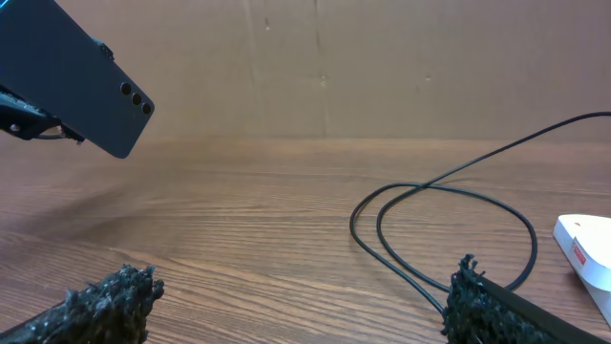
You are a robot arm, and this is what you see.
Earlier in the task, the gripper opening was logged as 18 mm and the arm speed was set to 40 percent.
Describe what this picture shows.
A wooden surface with a looped black cable, a white block at the right edge, a dark flat-sided object at the upper left, and two dark, rough-textured gripper fingertips at the bottom.
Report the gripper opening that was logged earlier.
The gripper opening was logged as 18 mm.
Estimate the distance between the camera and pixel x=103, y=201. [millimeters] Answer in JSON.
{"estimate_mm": 537}
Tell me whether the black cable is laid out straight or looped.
The black cable is looped on the wooden surface.
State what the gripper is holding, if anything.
The gripper doesn't appear to be holding anything.
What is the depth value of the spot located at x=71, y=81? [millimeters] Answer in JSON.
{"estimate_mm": 267}
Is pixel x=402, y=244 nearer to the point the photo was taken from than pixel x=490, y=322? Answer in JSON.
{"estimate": false}
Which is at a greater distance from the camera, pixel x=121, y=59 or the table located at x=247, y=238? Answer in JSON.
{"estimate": "pixel x=121, y=59"}
